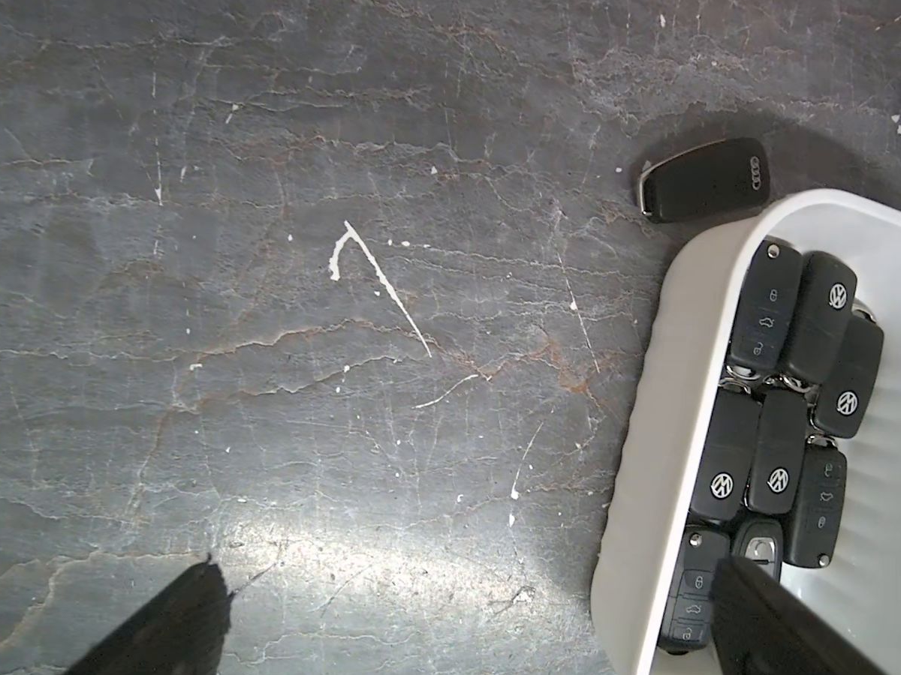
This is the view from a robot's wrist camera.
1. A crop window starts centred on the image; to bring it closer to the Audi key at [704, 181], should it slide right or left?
Right
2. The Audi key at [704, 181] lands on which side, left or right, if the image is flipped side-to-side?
Left
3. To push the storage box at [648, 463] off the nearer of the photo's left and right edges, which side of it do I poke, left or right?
Left
